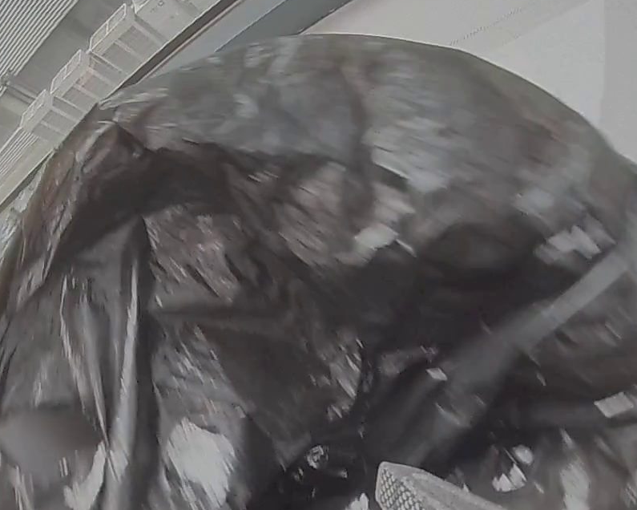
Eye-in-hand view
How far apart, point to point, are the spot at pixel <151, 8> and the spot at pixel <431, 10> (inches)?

14.4 inches

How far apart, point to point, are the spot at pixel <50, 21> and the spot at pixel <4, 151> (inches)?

11.8 inches

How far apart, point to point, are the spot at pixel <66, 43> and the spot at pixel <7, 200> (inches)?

16.8 inches

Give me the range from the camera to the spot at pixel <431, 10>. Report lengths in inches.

16.7 inches

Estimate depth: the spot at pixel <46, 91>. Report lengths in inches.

21.5 inches

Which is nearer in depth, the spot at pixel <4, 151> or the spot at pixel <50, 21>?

the spot at pixel <50, 21>

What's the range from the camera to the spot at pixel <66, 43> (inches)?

19.5 inches

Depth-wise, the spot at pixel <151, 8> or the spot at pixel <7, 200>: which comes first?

the spot at pixel <151, 8>

